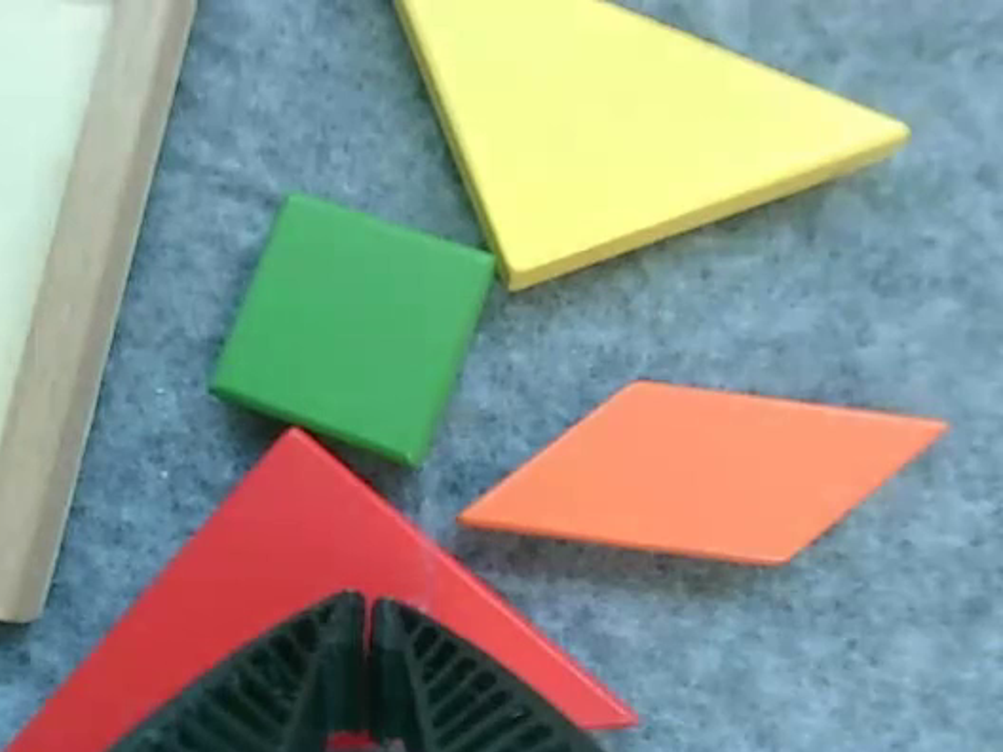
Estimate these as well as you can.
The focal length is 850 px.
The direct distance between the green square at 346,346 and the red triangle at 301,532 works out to 30 mm.
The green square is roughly 35 mm across.
